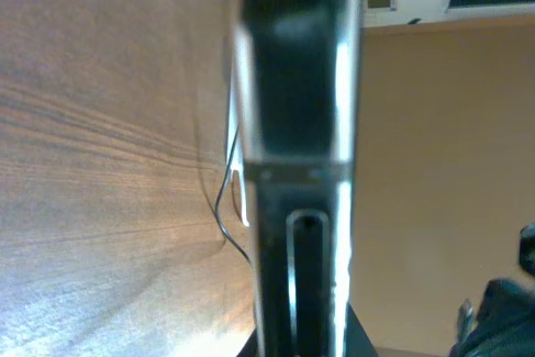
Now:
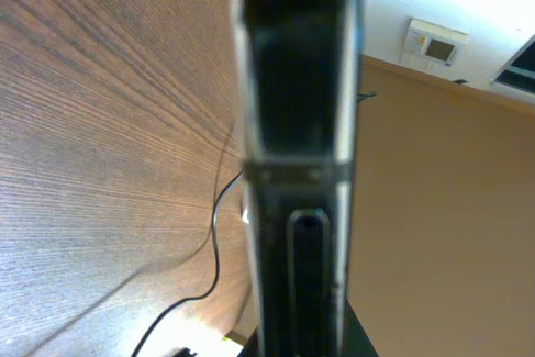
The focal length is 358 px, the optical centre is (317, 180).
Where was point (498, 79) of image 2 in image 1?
[450, 5]
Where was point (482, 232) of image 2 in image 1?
[487, 158]
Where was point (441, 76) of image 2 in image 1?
[393, 23]
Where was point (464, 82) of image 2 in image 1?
[418, 21]
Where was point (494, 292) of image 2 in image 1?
[518, 211]
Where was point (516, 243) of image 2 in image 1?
[524, 156]
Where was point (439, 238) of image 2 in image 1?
[447, 179]
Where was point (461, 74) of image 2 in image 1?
[411, 13]
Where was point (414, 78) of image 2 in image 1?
[370, 35]
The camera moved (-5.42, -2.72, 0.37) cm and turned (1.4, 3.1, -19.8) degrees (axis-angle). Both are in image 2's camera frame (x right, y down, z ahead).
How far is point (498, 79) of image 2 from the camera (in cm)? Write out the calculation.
Match in image 1: (450, 5)
Lens distortion: small
Corrected for the turn = (450, 5) rotated by (-1.4, -3.1, 19.8) degrees = (475, 69)
Parallax in x = 475 - 498 = -23 px
Pixels from centre = 475 - 317 = 158 px
Depth = (focal length * move right - pixels from centre * move ahead) / parallax = (358 * (-5.42) - 158 * 0.37) / (-23) = (-1940.36 - 58.46) / (-23) = -1998.82 / (-23) = 86.9 cm
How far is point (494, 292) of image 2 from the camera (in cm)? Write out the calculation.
Match in image 1: (518, 211)
Lens distortion: small
Corrected for the turn = (518, 211) rotated by (-1.4, -3.1, 19.8) degrees = (471, 280)
Parallax in x = 471 - 494 = -23 px
Pixels from centre = 471 - 317 = 154 px
Depth = (focal length * move right - pixels from centre * move ahead) / parallax = (358 * (-5.42) - 154 * 0.37) / (-23) = (-1940.36 - 56.98) / (-23) = -1997.34 / (-23) = 86.8 cm
